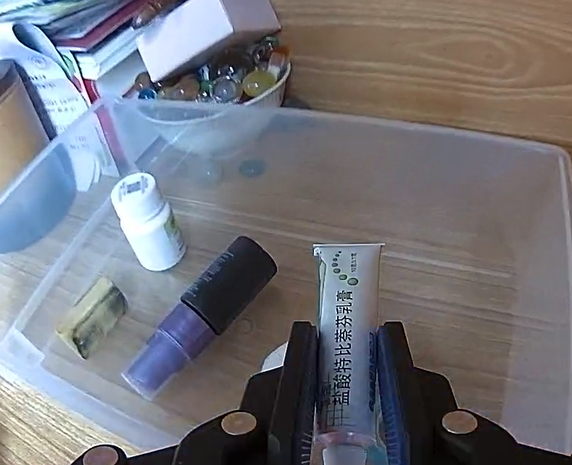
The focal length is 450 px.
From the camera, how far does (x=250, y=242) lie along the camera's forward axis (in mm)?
211

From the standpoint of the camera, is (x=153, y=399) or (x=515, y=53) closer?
(x=153, y=399)

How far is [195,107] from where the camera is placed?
225 millimetres

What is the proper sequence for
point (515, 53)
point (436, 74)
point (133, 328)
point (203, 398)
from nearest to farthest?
point (203, 398) → point (133, 328) → point (515, 53) → point (436, 74)

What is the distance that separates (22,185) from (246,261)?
12.6cm

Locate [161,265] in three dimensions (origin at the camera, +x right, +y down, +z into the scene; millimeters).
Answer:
(-69, 18, 242)

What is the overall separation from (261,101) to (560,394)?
228 millimetres

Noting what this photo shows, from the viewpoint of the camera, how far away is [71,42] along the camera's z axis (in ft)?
0.80

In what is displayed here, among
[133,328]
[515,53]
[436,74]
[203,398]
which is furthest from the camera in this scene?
[436,74]

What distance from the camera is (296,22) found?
299 mm

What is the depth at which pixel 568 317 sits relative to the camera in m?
0.11

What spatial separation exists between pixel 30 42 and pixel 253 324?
220 mm

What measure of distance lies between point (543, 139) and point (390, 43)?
13.2 centimetres

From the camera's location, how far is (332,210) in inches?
9.95

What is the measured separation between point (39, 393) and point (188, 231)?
5.17 inches

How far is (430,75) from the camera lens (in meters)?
0.29

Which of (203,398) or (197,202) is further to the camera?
(197,202)

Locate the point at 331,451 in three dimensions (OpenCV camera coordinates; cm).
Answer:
(1.1, 5.6, 10.6)

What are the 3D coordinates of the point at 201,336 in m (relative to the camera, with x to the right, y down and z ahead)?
(-0.038, 0.046, 0.193)

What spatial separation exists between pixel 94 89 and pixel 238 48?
0.332 feet

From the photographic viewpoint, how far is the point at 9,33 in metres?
0.21

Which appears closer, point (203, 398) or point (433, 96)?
point (203, 398)

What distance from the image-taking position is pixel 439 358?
0.19 metres
